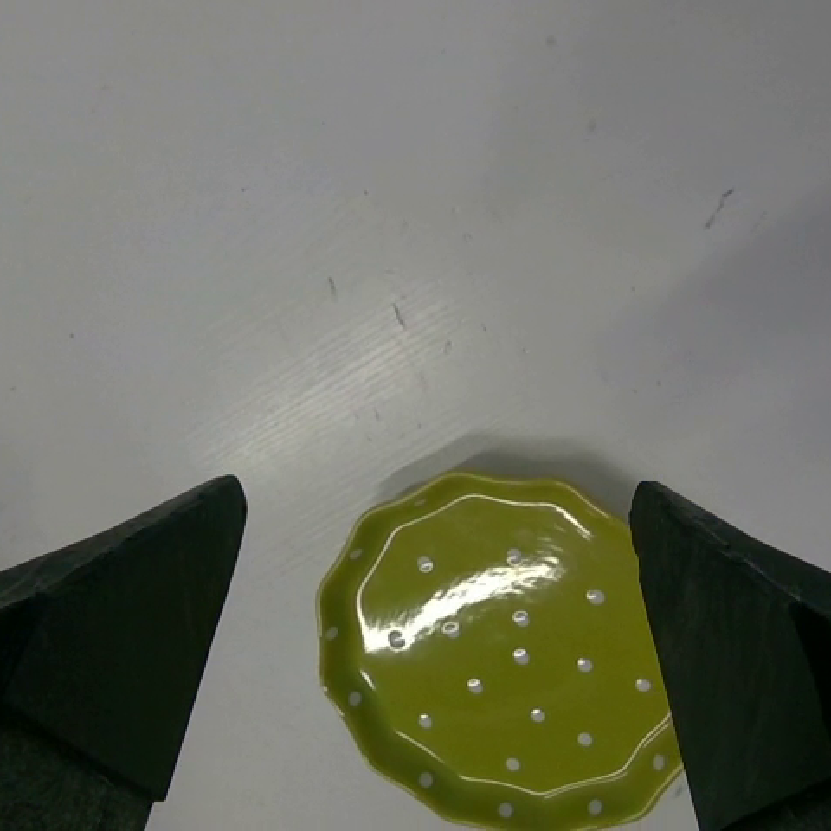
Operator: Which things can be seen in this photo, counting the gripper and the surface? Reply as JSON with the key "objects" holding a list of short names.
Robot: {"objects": ["green polka-dot plate", "black gripper fingers", "white scuffed surface"]}
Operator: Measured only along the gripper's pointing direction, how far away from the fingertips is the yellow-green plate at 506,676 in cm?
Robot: 3.7
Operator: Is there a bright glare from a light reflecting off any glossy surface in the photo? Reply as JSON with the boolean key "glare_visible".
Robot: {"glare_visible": true}
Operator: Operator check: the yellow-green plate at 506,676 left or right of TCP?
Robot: right
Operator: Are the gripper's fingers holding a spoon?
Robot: No, there's no spoon.
